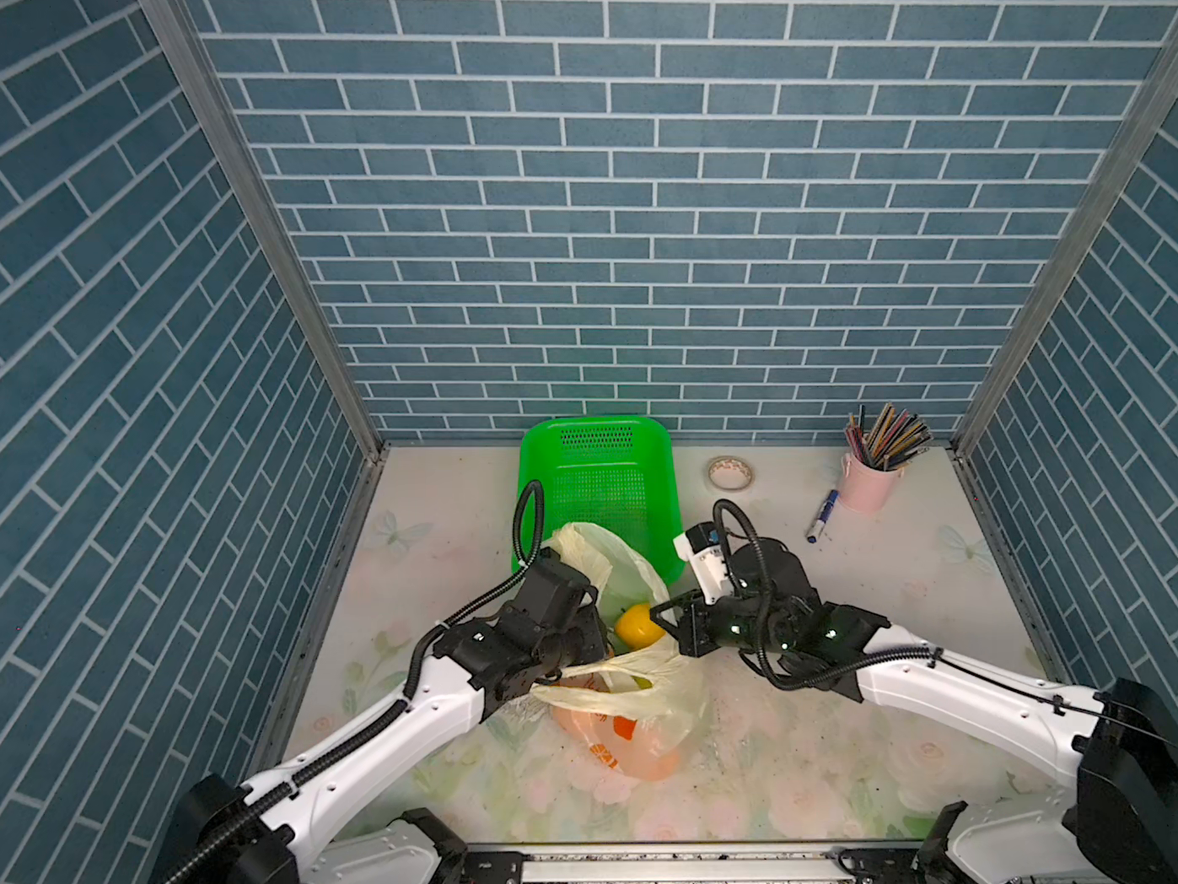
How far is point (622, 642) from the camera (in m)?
0.894
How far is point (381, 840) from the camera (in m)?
0.600
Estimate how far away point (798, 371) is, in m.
1.138
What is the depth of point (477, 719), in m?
0.553
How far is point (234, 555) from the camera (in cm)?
85.5
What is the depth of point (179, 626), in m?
0.749
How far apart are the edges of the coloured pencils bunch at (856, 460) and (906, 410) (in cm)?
12.0
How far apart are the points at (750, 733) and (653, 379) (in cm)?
63.6
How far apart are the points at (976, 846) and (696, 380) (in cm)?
80.9
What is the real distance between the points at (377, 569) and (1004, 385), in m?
1.168
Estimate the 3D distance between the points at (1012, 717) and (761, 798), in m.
0.437
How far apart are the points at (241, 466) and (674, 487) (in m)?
0.637
